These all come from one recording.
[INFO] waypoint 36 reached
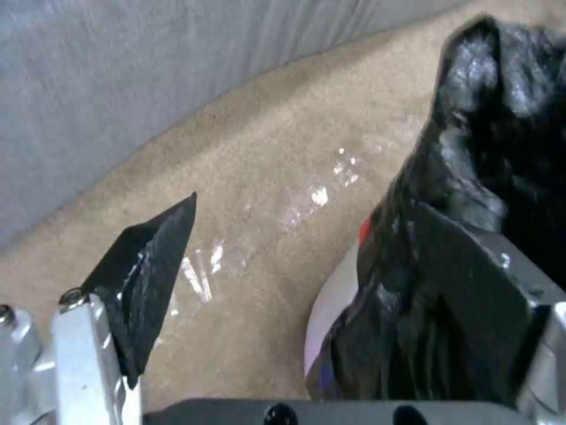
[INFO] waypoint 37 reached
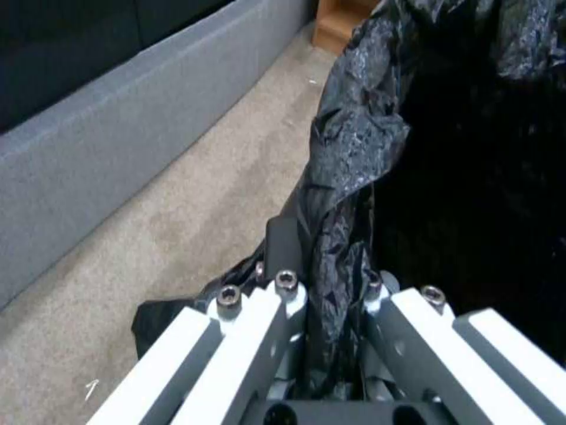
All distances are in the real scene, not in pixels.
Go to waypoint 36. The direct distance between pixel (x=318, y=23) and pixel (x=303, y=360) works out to 39.3 centimeters.
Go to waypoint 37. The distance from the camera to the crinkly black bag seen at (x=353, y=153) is 11.0 centimeters.
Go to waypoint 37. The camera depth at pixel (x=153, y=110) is 53.0 centimeters.
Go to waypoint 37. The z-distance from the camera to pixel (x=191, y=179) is 61.8 centimeters.
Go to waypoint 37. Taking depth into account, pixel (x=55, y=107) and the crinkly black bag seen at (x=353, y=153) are 45.7 centimeters apart.
